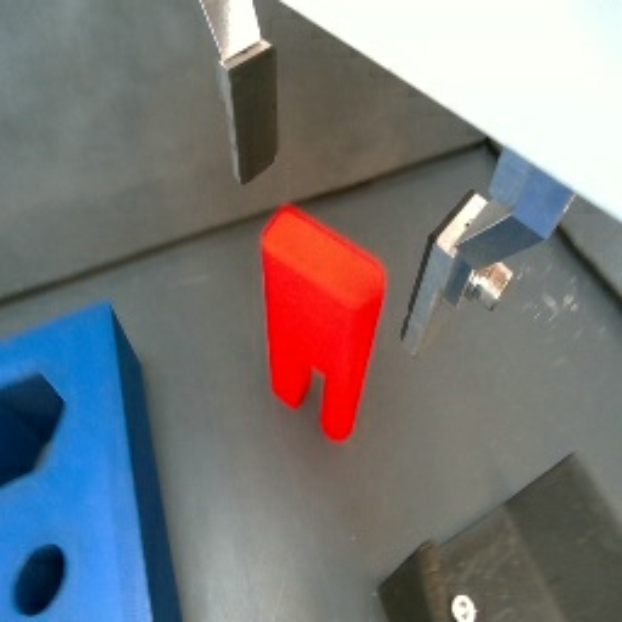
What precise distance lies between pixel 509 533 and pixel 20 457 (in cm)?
26.0

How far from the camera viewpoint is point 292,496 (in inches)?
8.24

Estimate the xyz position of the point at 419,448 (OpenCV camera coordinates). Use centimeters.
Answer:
(6.8, 5.9, 22.3)

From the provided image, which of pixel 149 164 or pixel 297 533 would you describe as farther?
pixel 149 164

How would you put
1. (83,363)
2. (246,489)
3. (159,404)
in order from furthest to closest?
1. (159,404)
2. (246,489)
3. (83,363)

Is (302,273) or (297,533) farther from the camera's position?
(297,533)

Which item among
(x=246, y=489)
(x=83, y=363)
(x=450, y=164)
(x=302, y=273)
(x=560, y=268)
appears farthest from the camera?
(x=450, y=164)

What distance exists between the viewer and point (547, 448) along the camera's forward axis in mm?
225

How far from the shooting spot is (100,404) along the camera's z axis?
6.99 inches

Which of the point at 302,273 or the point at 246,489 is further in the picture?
the point at 246,489

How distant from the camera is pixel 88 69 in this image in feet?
0.820

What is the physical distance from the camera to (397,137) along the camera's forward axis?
1.047 feet

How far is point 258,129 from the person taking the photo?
0.146m

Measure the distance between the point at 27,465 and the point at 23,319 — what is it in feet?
0.288

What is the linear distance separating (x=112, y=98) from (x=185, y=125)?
48 mm

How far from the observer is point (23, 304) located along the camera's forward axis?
261 mm

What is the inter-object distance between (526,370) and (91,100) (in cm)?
31.9

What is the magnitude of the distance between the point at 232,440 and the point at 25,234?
177 millimetres

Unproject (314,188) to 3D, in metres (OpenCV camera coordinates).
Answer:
(0.009, -0.076, 0.307)

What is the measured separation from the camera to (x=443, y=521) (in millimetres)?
205

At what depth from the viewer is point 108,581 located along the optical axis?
0.145m

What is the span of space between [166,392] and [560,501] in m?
0.220

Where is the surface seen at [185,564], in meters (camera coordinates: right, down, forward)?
(-0.060, 0.096, 0.193)
